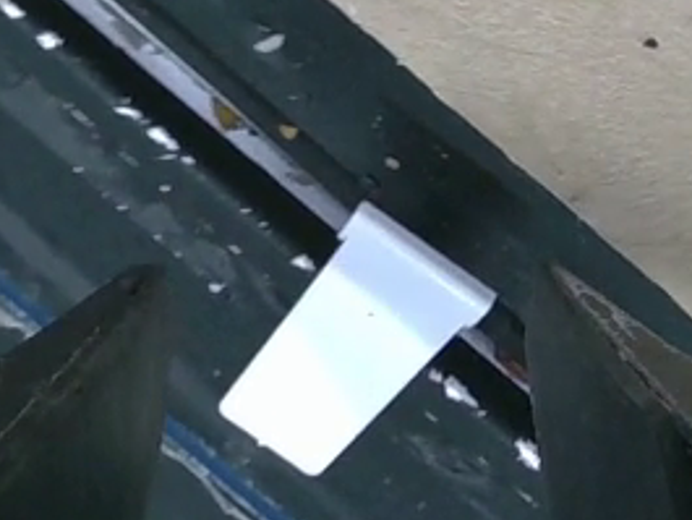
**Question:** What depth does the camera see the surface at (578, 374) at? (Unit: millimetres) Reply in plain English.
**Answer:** The surface at (578, 374) lies at roughly 116 mm from the camera.

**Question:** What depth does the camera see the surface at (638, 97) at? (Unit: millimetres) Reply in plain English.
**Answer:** The surface at (638, 97) lies at roughly 139 mm from the camera.

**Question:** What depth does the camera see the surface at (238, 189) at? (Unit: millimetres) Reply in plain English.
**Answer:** The surface at (238, 189) lies at roughly 180 mm from the camera.

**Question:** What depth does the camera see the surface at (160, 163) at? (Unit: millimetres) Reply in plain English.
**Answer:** The surface at (160, 163) lies at roughly 180 mm from the camera.

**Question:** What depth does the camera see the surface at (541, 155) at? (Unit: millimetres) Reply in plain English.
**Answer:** The surface at (541, 155) lies at roughly 150 mm from the camera.

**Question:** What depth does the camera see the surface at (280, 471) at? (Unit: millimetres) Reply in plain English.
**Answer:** The surface at (280, 471) lies at roughly 211 mm from the camera.

